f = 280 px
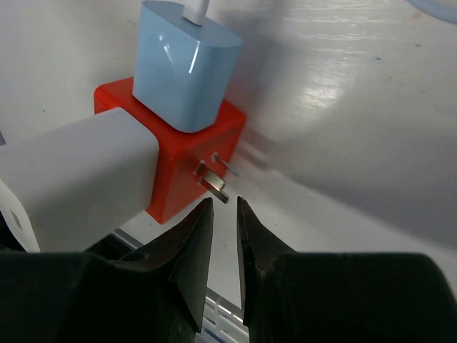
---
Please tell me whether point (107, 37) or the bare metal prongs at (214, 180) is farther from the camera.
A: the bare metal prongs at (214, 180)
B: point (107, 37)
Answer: B
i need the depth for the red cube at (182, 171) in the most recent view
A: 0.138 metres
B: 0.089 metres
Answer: A
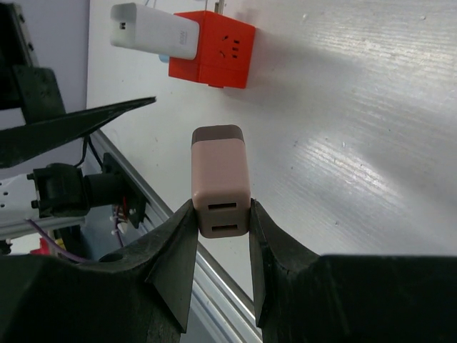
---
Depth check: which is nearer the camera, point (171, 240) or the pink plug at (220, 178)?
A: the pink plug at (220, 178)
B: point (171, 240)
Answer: B
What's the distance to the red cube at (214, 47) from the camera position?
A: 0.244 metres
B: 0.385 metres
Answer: A
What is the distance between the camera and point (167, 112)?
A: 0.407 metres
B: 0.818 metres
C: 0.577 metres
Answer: A
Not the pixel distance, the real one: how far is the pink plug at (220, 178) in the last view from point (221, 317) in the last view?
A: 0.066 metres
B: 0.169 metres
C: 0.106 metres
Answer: A
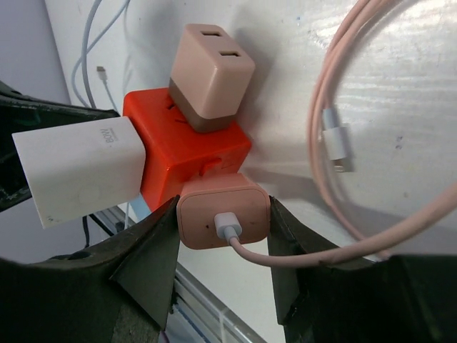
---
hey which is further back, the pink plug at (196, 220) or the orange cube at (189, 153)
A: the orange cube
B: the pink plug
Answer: A
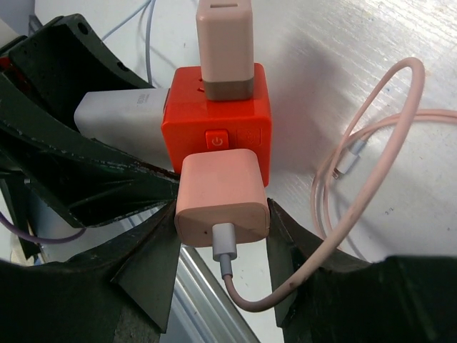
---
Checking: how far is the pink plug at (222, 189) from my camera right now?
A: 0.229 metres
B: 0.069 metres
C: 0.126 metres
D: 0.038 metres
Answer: C
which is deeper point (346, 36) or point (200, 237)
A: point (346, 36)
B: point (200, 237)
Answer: A
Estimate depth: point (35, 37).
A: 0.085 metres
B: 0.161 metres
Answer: B
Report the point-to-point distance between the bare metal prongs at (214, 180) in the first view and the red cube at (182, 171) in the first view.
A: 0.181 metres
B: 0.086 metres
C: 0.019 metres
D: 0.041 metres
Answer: C
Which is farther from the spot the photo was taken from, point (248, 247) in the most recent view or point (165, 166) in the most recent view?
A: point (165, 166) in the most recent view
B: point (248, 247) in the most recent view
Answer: B
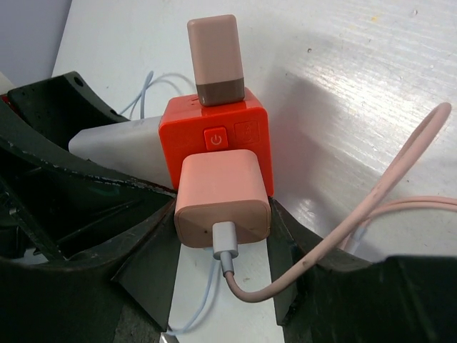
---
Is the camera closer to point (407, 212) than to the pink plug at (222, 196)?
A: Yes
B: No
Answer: B
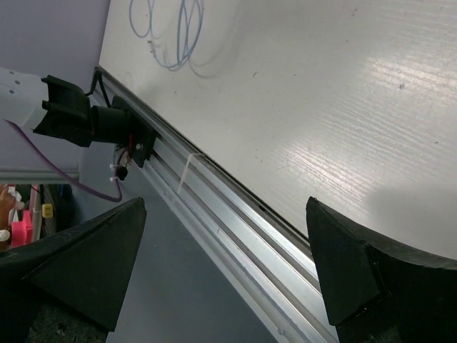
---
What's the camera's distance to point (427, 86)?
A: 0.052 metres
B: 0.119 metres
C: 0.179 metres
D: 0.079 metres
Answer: C
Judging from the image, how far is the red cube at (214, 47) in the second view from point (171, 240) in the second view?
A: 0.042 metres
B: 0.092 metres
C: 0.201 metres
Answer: C
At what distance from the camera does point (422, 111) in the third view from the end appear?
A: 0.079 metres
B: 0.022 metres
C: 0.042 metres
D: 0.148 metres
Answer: D
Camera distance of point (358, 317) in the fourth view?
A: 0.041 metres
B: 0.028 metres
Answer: A
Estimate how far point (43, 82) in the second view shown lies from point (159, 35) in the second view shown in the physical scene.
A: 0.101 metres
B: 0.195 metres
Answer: A
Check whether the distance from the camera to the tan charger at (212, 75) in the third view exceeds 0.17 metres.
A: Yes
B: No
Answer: B
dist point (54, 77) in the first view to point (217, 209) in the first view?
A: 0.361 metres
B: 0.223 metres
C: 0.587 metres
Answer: B
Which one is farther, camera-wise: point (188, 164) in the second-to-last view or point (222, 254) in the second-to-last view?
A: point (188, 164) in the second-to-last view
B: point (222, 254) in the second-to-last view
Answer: A
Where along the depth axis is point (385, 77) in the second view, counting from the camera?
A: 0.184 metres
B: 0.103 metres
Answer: A
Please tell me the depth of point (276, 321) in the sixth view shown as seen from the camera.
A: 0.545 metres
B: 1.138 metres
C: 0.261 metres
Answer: C
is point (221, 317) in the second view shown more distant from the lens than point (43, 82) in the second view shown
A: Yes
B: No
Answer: B
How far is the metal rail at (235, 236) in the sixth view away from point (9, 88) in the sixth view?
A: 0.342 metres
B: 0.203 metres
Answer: A
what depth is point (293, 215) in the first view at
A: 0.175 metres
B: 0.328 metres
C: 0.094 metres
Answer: A
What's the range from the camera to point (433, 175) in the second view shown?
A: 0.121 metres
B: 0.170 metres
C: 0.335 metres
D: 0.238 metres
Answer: B
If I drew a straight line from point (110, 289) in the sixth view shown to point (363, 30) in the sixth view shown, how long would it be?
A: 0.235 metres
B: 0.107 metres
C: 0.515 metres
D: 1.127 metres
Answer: A
